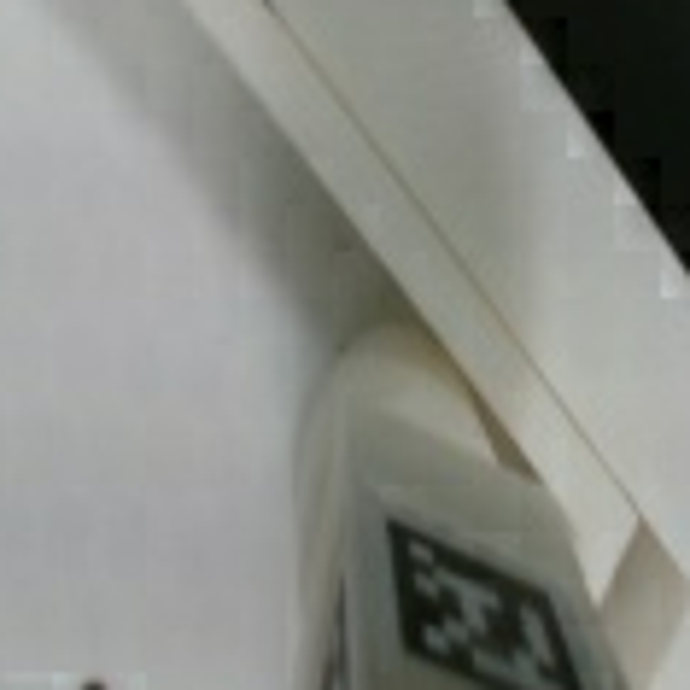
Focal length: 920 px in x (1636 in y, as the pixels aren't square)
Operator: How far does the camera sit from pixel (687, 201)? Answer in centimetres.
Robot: ~15.9 centimeters
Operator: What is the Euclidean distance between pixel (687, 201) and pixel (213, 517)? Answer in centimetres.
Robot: ~8.8 centimeters
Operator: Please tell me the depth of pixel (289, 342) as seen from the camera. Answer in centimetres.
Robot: ~15.7 centimeters
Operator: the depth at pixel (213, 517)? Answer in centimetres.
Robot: ~16.0 centimeters
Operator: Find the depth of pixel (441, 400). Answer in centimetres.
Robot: ~14.6 centimeters
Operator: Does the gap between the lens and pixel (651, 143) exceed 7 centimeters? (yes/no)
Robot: yes
